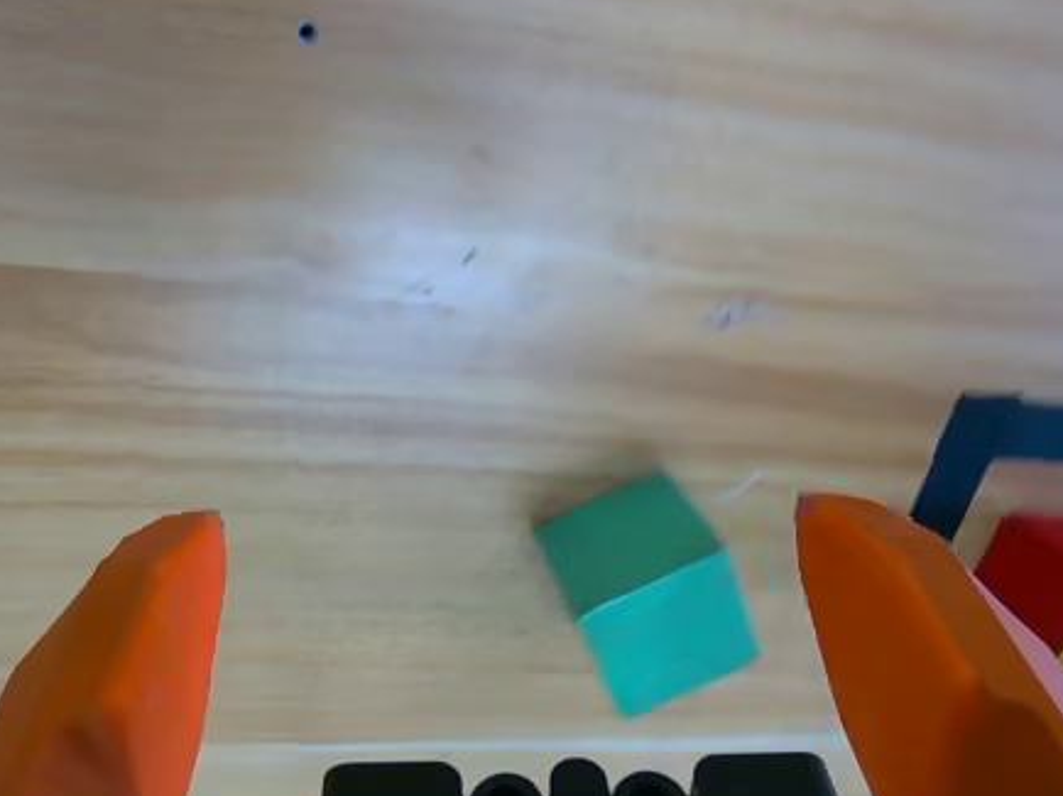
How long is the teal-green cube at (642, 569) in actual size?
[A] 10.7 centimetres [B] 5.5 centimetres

B

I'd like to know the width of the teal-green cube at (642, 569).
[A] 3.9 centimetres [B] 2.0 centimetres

A

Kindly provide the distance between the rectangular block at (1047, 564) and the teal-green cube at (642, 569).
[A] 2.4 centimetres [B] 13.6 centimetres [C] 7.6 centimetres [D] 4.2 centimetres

B

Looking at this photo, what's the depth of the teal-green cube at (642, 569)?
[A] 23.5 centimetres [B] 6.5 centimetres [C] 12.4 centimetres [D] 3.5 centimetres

A

